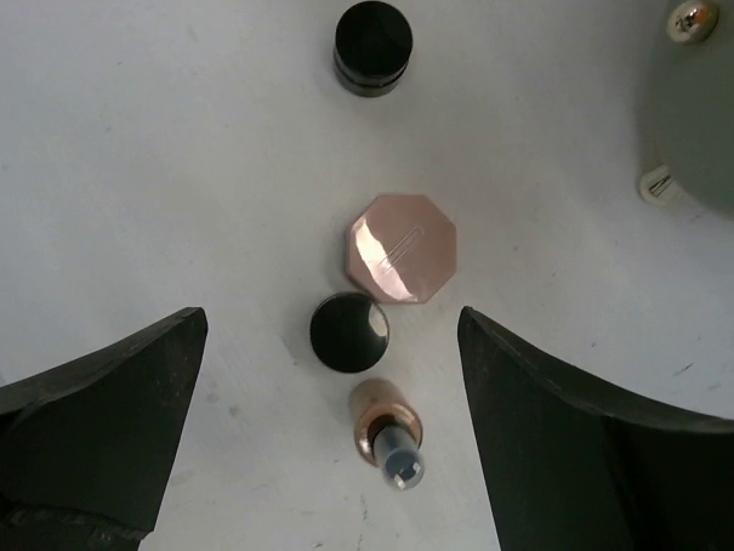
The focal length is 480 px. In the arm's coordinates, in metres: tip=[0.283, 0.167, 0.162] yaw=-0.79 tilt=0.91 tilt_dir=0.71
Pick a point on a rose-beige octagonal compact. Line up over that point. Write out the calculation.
Rose-beige octagonal compact: pixel (404, 246)
Going straight down, the gripper lands at: (319, 300)
Error right in the picture ≈ 0.048 m
Error up in the picture ≈ 0.031 m
Picture right, in the arm's axes = (cos(yaw), sin(yaw)) = (cos(-0.79), sin(-0.79)) = (0.704, -0.710)
Picture up, in the arm's axes = (-sin(yaw), cos(yaw)) = (0.710, 0.704)
Move = error right × picture right + error up × picture up = 0.048 × (0.704, -0.710) + 0.031 × (0.710, 0.704) = (0.056, -0.012) m
Target = tip + move = (0.283, 0.167) + (0.056, -0.012) = (0.339, 0.155) m
Length of the move = √(0.056² + (-0.012)²) = 0.057 m
Already lined up (within 0.02 m)? 0.057 ≥ 0.02, so no
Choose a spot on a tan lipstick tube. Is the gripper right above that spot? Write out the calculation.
Tan lipstick tube: pixel (387, 430)
Going straight down, the gripper lands at: (319, 300)
Error right in the picture ≈ 0.033 m
Error up in the picture ≈ -0.061 m
Picture right, in the arm's axes = (cos(yaw), sin(yaw)) = (cos(-0.79), sin(-0.79)) = (0.704, -0.710)
Picture up, in the arm's axes = (-sin(yaw), cos(yaw)) = (0.710, 0.704)
Move = error right × picture right + error up × picture up = 0.033 × (0.704, -0.710) + (-0.061) × (0.710, 0.704) = (-0.020, -0.066) m
Target = tip + move = (0.283, 0.167) + (-0.020, -0.066) = (0.263, 0.101) m
Length of the move = √((-0.020)² + (-0.066)²) = 0.069 m
Lined up (within 0.02 m)? 0.069 ≥ 0.02, so no
